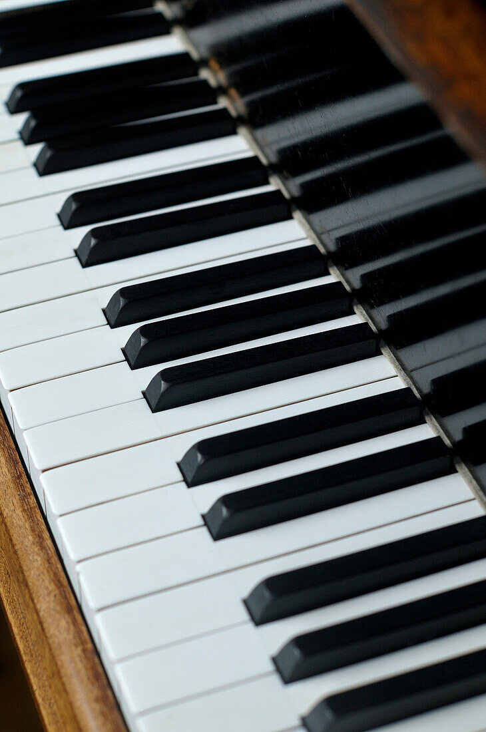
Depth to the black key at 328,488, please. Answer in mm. The depth is 461 millimeters.
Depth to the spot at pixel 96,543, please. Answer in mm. The depth is 454 millimeters.
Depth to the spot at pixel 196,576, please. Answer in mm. The depth is 445 millimeters.
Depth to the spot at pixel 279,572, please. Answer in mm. The depth is 444 millimeters.
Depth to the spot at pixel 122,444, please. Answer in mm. The depth is 480 millimeters.
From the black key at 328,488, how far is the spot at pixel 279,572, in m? roughly 0.034 meters
